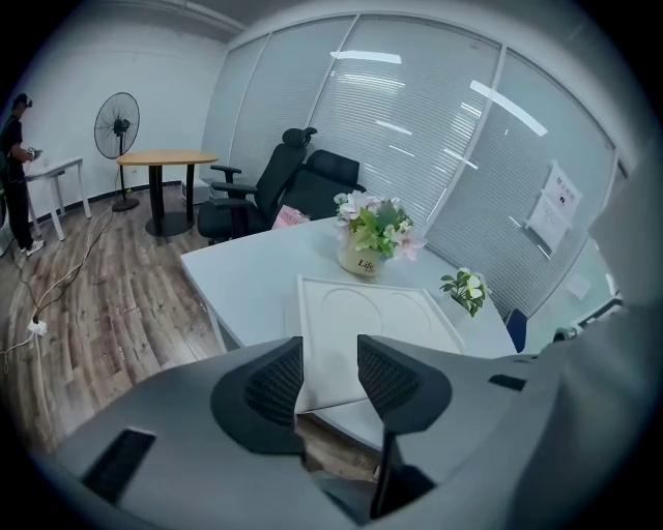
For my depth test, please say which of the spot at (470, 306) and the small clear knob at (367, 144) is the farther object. This photo doesn't show any small clear knob.
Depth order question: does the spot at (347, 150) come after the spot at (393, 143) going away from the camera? Yes.
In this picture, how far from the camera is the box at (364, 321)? Around 17.9cm.
